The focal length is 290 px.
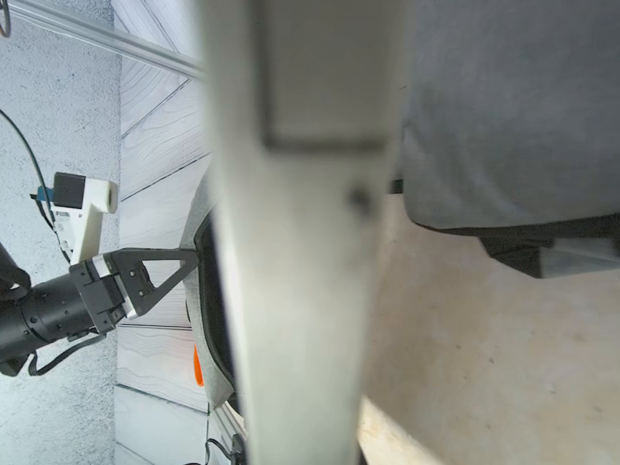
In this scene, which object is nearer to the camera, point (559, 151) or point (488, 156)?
point (559, 151)

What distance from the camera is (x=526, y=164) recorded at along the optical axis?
0.136 m

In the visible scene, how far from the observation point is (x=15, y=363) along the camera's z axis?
0.274m

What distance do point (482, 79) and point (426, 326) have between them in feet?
0.574

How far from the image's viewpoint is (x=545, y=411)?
171 mm

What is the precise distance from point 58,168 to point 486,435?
0.806 meters

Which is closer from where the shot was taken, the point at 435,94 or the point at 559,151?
the point at 559,151

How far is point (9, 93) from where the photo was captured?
57.8cm

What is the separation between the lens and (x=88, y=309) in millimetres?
263

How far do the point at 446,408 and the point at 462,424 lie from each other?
0.047ft

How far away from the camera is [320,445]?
6.0cm

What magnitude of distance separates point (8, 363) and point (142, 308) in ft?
0.424

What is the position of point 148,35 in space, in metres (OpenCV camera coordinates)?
(-0.326, -0.369, 0.622)

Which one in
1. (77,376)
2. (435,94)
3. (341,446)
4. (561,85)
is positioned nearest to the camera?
(341,446)

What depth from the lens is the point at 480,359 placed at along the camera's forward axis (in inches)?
8.11

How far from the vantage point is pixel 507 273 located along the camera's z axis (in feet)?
0.648

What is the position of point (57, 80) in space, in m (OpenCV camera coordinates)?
(-0.510, -0.285, 0.619)

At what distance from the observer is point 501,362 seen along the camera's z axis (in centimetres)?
19.5

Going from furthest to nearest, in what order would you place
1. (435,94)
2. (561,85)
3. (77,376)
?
(77,376) > (435,94) > (561,85)

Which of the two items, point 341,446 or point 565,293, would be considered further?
point 565,293

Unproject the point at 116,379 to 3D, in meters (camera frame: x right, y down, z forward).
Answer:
(-0.435, 0.309, 0.649)

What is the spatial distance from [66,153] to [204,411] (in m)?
0.625

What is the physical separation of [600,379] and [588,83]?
5.61 inches
